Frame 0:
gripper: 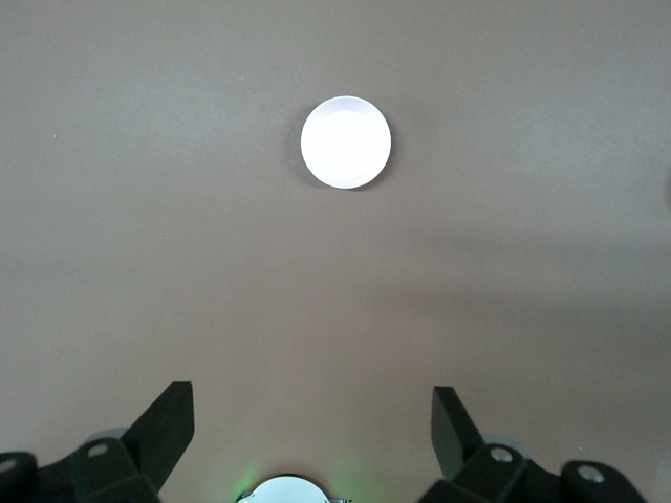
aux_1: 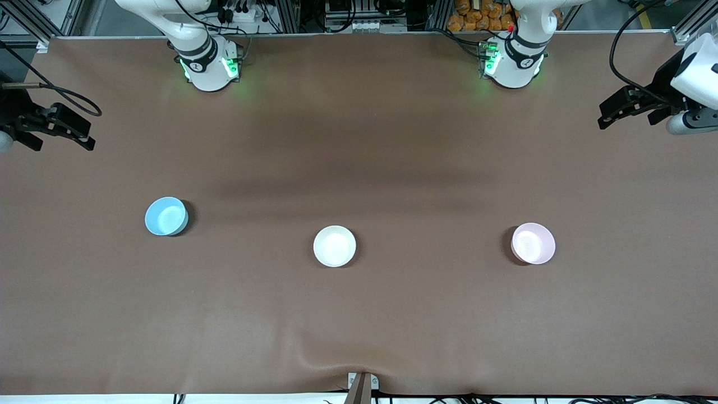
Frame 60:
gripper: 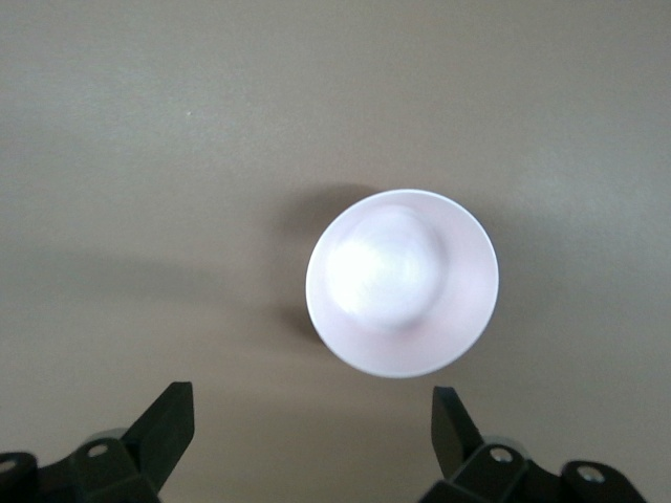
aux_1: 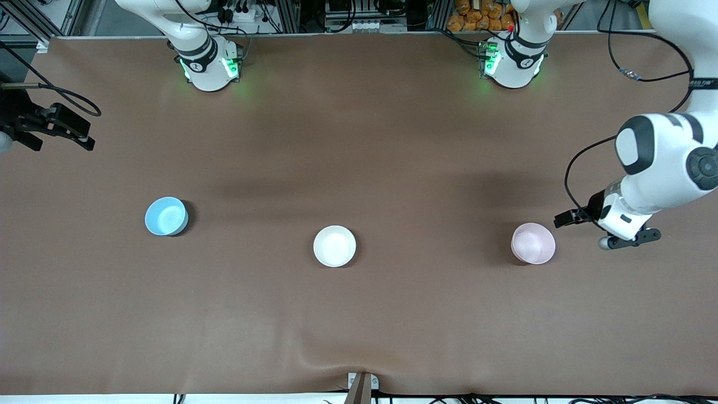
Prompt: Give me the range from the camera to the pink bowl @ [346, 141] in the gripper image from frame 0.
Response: 583 millimetres

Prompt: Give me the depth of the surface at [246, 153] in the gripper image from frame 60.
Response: 273 millimetres

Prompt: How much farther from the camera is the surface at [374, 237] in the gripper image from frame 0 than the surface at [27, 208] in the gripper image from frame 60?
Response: 342 millimetres

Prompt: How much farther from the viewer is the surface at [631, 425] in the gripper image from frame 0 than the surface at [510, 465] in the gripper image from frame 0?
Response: 562 millimetres

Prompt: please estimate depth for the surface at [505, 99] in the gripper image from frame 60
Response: 278 millimetres

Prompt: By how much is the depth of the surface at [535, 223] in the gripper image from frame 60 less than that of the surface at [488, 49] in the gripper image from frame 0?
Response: 259 millimetres

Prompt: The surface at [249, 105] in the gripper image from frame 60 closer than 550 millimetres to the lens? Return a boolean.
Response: true

